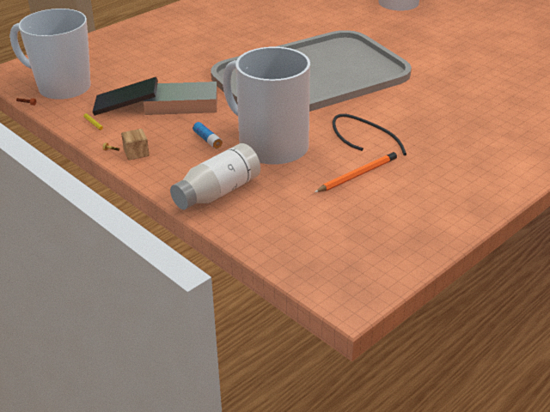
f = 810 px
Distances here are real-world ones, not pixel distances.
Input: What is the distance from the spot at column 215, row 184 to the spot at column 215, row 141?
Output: 12.1 centimetres
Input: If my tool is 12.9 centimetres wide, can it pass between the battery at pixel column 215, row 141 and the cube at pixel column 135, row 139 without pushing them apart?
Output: no
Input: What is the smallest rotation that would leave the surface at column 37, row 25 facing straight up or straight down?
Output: 86°
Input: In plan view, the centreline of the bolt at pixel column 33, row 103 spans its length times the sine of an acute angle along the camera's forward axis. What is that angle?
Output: 15°
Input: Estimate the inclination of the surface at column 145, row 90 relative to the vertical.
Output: 74°
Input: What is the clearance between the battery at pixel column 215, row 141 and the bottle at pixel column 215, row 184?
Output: 5.1 centimetres
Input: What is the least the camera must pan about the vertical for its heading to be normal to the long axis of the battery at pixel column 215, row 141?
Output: 55°
